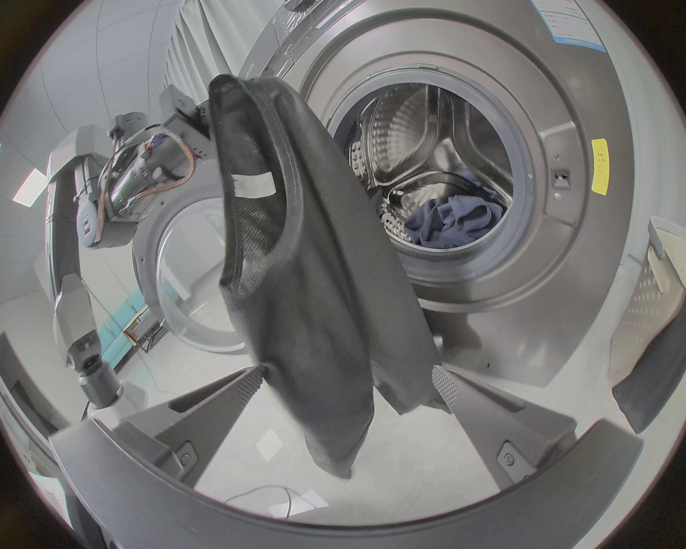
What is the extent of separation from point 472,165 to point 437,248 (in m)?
0.24

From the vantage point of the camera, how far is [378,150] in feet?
1.68

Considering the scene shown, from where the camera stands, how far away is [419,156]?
423 millimetres

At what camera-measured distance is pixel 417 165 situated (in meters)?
0.45

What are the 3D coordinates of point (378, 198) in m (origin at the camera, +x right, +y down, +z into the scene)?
(0.112, -0.239, 0.561)

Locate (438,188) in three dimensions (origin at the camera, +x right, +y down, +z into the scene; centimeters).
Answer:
(27.0, -24.3, 46.7)

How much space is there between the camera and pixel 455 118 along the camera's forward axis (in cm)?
30.6

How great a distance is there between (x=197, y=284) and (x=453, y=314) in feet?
1.71

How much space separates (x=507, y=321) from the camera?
0.25 metres

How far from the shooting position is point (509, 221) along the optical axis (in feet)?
0.56

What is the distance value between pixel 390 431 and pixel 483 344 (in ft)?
1.00

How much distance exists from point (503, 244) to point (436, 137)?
13.40 inches

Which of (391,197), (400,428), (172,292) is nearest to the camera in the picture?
(172,292)

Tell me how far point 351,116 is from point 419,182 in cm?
33.7

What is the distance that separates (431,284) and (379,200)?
0.36 metres

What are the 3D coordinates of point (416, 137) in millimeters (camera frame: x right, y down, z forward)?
(190, -358, 401)

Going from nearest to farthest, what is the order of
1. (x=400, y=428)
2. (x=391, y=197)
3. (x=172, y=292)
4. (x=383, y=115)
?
(x=172, y=292) → (x=400, y=428) → (x=383, y=115) → (x=391, y=197)

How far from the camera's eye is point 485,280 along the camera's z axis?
0.24 metres

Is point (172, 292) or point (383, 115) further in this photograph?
point (383, 115)

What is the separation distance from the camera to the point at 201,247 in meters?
0.30

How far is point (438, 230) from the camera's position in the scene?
1.350 ft

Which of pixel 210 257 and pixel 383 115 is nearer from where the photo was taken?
pixel 210 257

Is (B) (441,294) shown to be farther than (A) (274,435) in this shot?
No
